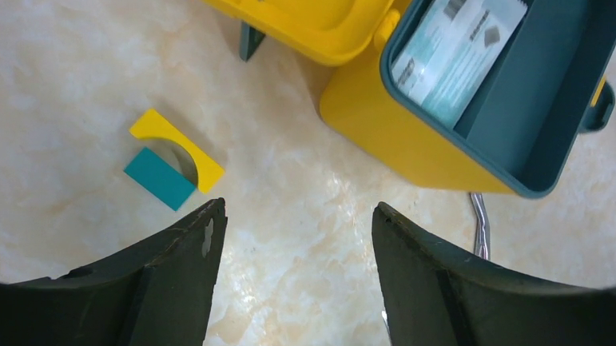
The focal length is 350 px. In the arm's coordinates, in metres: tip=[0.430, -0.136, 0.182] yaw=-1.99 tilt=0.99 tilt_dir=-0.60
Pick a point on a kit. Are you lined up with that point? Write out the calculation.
Kit: pixel (456, 54)
Where the gripper would land if it went straight down: (247, 205)
Error right in the image: about 0.123 m
Error up in the image: about 0.102 m
Image right, in the arm's axes = (cos(yaw), sin(yaw)) = (cos(-1.99), sin(-1.99)) = (-0.407, -0.913)
Image up, in the arm's axes = (-sin(yaw), cos(yaw)) = (0.913, -0.407)
Move = error right * image right + error up * image up = 0.123 * (-0.407, -0.913) + 0.102 * (0.913, -0.407) = (0.043, -0.154) m
New position = tip + move = (0.430, -0.136) + (0.043, -0.154) = (0.473, -0.290) m
Length of the move = sqrt(0.043^2 + (-0.154)^2) = 0.160 m
Lined up (within 0.02 m)? 0.160 >= 0.02, so no
